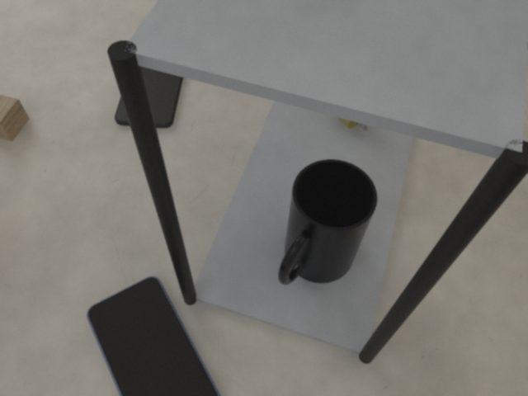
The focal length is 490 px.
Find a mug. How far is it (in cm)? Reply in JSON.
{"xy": [330, 205], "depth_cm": 50.7}
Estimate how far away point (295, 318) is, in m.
0.481
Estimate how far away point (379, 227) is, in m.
0.539
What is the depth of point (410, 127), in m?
0.210
